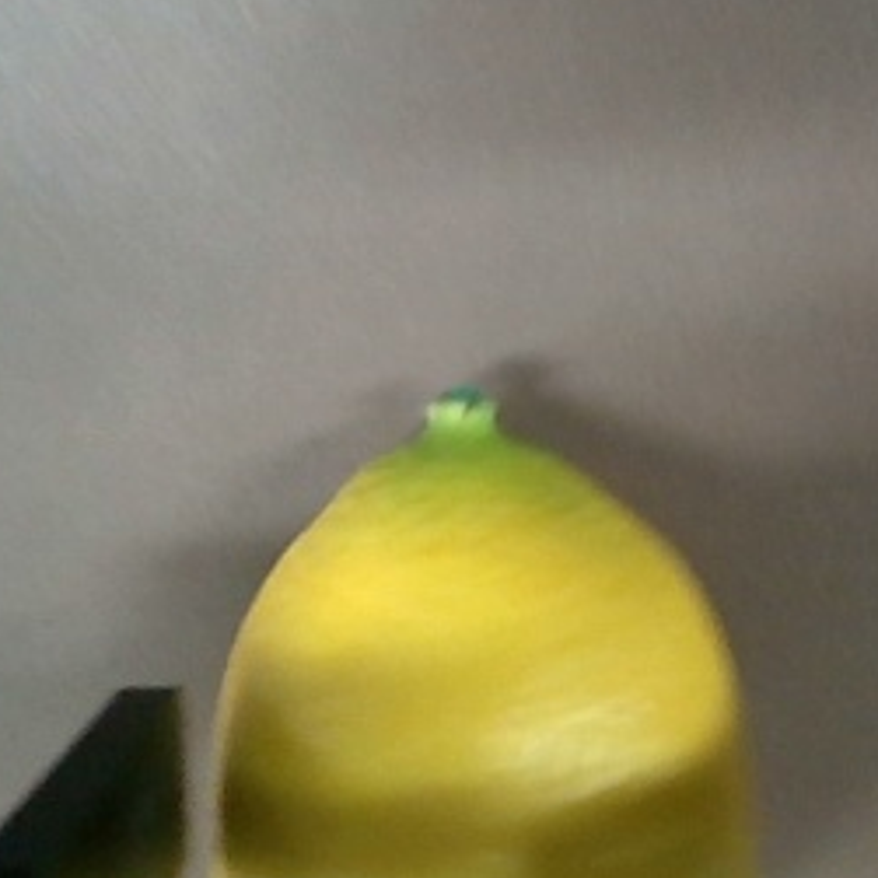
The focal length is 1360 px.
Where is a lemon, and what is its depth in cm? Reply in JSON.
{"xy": [484, 865], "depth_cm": 13.9}
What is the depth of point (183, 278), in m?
0.172
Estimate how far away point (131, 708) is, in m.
0.144
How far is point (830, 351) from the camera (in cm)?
17.8
